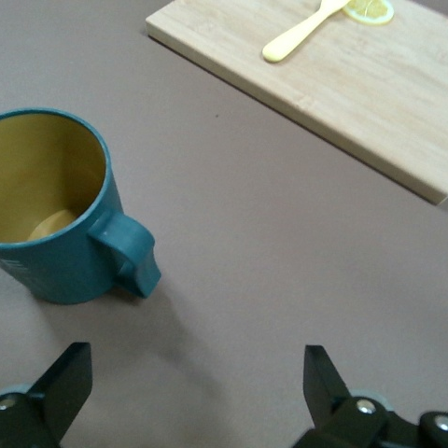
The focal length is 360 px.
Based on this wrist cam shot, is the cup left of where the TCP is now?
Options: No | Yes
Yes

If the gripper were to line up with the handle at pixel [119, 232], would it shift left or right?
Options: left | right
left

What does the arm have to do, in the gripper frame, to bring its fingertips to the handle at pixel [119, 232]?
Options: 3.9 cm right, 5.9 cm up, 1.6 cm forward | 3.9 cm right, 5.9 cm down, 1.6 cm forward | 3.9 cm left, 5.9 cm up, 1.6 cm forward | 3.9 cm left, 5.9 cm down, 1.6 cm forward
3.9 cm left, 5.9 cm up, 1.6 cm forward

